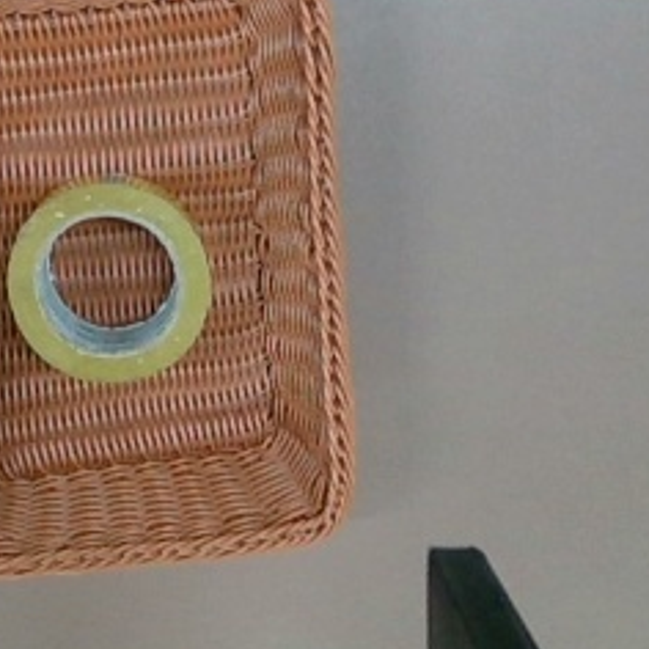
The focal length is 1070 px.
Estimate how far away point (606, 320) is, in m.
0.636
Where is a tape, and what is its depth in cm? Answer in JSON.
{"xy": [89, 350], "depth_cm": 58.5}
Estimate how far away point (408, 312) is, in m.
0.634
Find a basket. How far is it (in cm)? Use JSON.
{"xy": [163, 61], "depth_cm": 60.7}
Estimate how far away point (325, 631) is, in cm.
66.4
